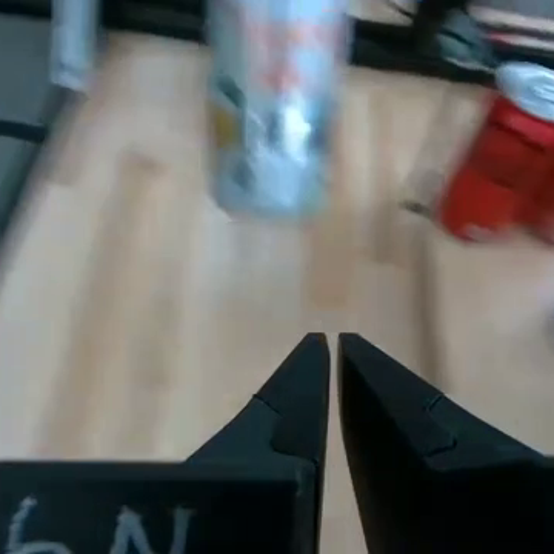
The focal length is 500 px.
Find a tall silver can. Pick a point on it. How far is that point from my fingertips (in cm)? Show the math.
Where the fingertips would meet: pixel (343, 358), depth ~ 10.9 cm
Tall silver can: pixel (277, 39), depth ~ 19.2 cm
Ahead = object depth - fingertip depth = 19.2 - 10.9 = 8.3 cm
Right of the fingertips ~ -1.7 cm
Down from the fingertips ~ -10.9 cm
Straight-line distance = sqrt(ahead**2 + right**2 + down**2) = sqrt(8.3**2 + (-1.7)**2 + (-10.9)**2) = 13.8 cm
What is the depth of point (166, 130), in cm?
48.8
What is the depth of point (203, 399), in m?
0.344
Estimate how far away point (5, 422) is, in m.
0.317
